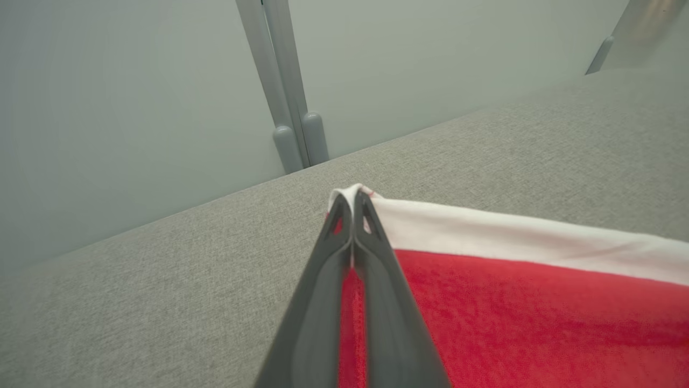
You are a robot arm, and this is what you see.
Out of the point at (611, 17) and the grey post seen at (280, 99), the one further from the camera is the point at (611, 17).
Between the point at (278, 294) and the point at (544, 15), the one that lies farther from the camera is the point at (544, 15).
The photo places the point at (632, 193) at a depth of 19 centimeters.
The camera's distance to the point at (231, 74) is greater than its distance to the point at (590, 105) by 11 centimeters.
